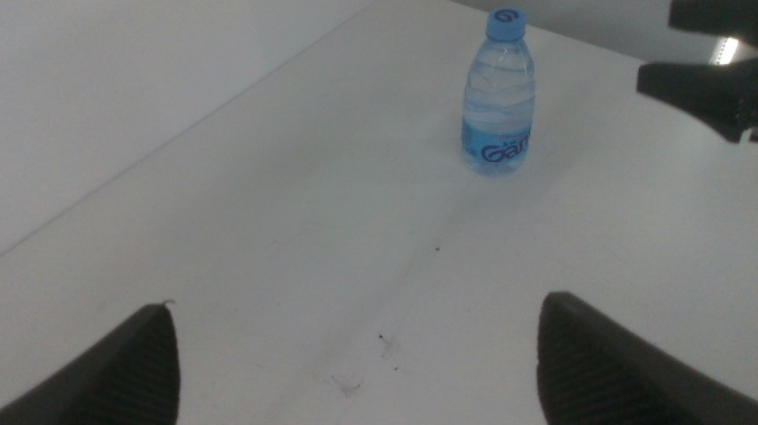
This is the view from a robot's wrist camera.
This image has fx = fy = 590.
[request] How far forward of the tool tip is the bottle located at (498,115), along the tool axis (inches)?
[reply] Something like 16.2 in.
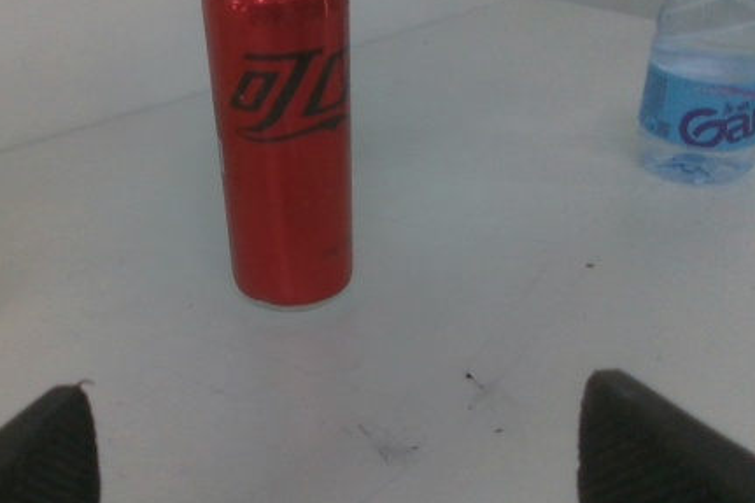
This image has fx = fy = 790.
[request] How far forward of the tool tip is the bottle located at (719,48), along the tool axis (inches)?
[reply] Something like 11.6 in.
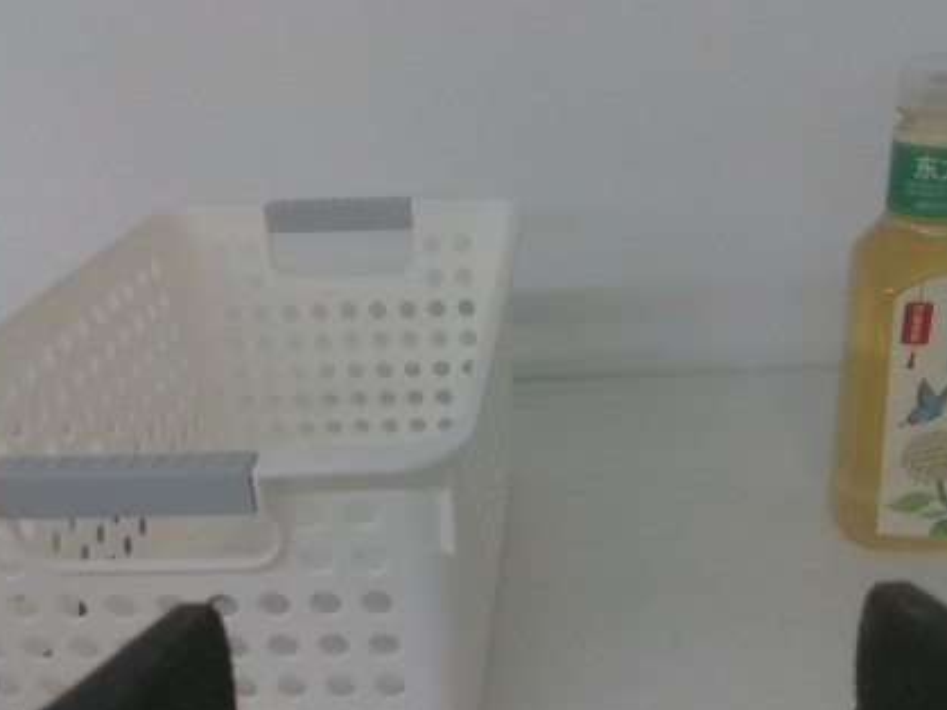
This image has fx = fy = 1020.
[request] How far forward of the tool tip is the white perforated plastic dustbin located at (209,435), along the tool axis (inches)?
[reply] Something like 15.2 in.
